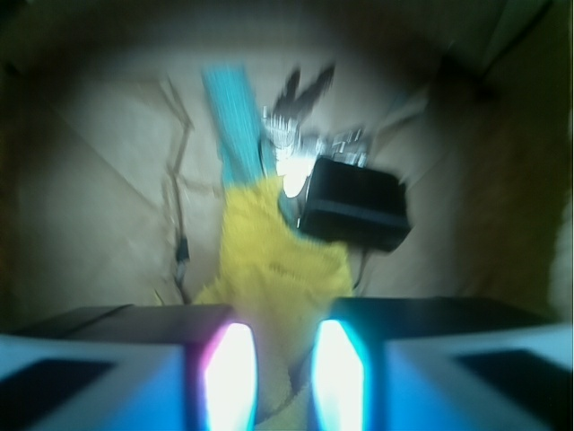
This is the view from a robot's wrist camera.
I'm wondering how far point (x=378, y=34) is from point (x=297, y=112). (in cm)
6.2 centimeters

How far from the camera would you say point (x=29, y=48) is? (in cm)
13.2 centimeters

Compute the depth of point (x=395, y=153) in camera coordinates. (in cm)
16.3 centimeters

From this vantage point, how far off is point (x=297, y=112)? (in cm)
15.8 centimeters

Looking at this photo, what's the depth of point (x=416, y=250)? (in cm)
16.6 centimeters

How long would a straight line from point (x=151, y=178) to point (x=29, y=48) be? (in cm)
8.9 centimeters

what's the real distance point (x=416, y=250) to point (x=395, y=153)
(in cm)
5.6 centimeters

